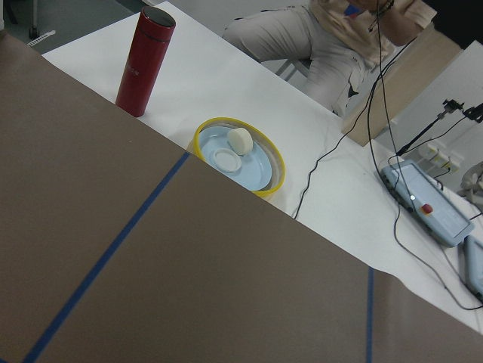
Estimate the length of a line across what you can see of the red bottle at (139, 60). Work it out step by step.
Real size ~ 6.1 cm
Opposite edges: (128, 56), (160, 67)
Size in pixels = sqrt((160 - 128)**2 + (67 - 56)**2) = 34 px
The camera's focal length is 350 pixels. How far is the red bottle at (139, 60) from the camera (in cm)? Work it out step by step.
Distance from the camera = focal length * real size / size in pixels = 350 * 6.1 / 34 = 62.8 cm
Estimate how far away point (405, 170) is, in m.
1.150
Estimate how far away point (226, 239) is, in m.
0.550
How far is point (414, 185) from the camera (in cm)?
111.2
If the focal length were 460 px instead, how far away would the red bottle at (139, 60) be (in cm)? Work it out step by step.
Distance from the camera = focal length * real size / size in pixels = 460 * 6.1 / 34 = 82.5 cm
